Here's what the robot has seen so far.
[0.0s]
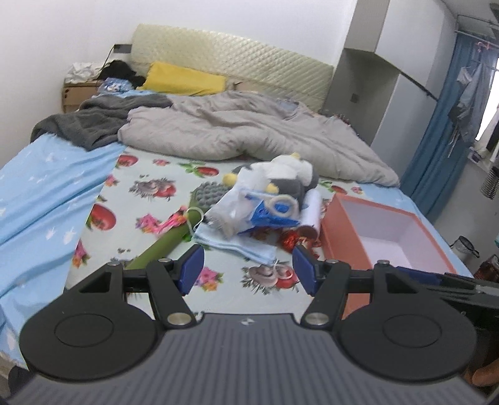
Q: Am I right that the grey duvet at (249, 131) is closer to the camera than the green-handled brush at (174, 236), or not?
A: No
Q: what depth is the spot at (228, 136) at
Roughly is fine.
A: 78 cm
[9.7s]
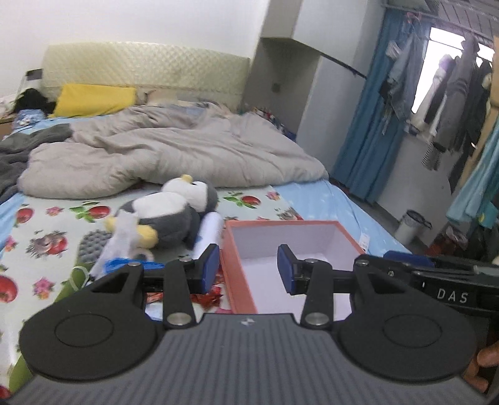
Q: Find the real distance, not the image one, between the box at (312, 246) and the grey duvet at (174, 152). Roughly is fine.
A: 53 cm
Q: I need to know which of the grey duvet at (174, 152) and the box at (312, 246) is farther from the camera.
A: The grey duvet
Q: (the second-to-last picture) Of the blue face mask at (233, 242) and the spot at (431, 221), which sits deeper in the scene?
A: The spot at (431, 221)
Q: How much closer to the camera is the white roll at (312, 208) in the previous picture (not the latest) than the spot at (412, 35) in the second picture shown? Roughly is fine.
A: 35 cm
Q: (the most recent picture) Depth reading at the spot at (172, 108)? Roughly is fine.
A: 104 cm
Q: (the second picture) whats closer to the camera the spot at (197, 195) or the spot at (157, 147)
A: The spot at (197, 195)
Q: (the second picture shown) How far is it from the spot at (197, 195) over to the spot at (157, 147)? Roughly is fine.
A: 26 cm
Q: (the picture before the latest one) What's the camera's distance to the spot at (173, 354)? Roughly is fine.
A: 4 cm
